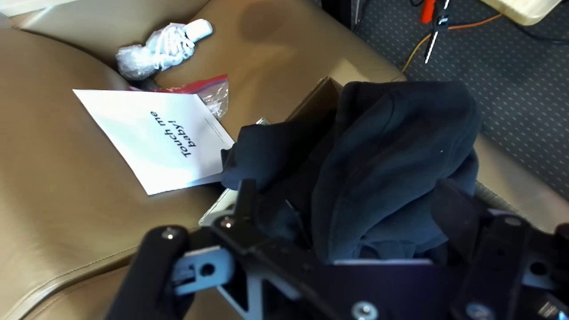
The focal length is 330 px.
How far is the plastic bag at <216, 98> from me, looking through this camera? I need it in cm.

80.4 cm

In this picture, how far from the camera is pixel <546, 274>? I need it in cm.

11.3 cm

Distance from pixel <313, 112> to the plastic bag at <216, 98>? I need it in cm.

36.3 cm

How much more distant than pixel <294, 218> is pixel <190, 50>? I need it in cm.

36.3 cm

